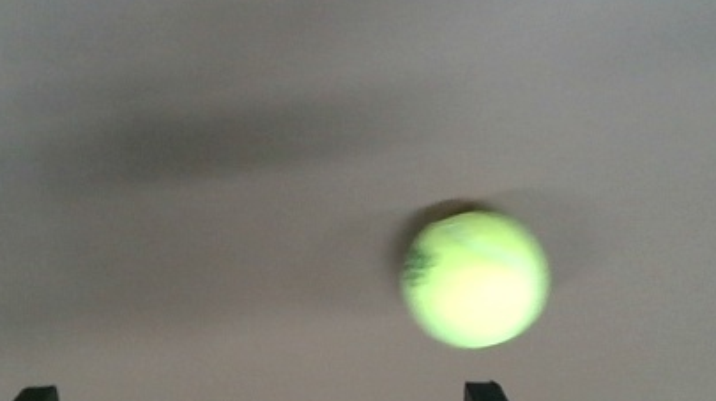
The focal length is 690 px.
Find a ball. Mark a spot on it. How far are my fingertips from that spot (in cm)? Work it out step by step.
Where the fingertips would meet: pixel (263, 396), depth ≈ 16.4 cm
Ball: pixel (474, 267), depth ≈ 33.2 cm
Forward = object depth − fingertip depth = 33.2 − 16.4 = 16.8 cm
Right of the fingertips ≈ 9.2 cm
Down from the fingertips ≈ -0.2 cm
Total distance = √(forward² + right² + down²) = √(16.8² + 9.2² + (-0.2)²) = 19.2 cm
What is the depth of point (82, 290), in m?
0.413
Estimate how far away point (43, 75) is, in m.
0.358
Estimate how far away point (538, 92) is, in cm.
35.1
